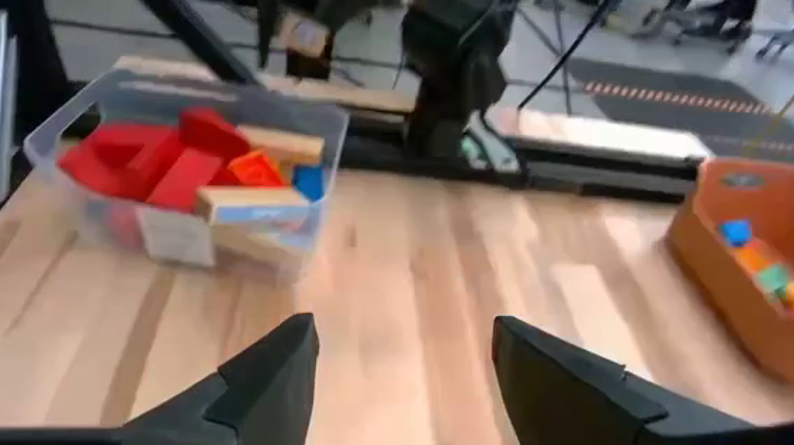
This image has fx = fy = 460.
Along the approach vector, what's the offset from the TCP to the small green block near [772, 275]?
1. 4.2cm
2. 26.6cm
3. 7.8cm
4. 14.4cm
2
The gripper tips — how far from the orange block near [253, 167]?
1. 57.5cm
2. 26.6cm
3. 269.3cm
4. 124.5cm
2
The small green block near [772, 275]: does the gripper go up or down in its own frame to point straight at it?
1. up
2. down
2
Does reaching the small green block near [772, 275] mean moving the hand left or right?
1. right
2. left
1
